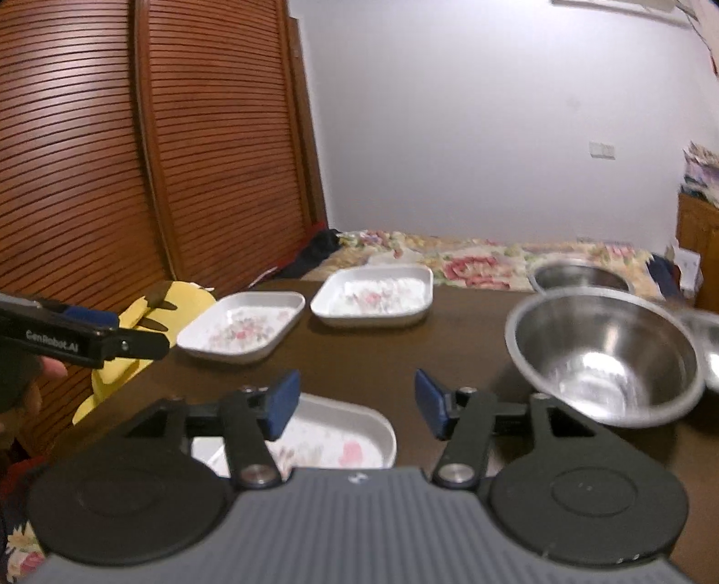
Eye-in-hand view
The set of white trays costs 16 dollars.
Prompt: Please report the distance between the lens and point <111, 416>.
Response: ~0.282 m

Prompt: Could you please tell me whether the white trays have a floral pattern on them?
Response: Yes, they do.

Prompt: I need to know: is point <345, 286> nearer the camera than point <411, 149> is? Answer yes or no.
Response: Yes

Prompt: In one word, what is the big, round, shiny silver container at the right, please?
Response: Bowl

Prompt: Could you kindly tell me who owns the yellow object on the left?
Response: Sorry, I can't tell from the photo.

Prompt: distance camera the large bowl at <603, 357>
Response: ~0.252 m

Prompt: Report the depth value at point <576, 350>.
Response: ~0.266 m

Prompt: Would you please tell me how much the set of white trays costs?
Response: It costs 16 dollars.

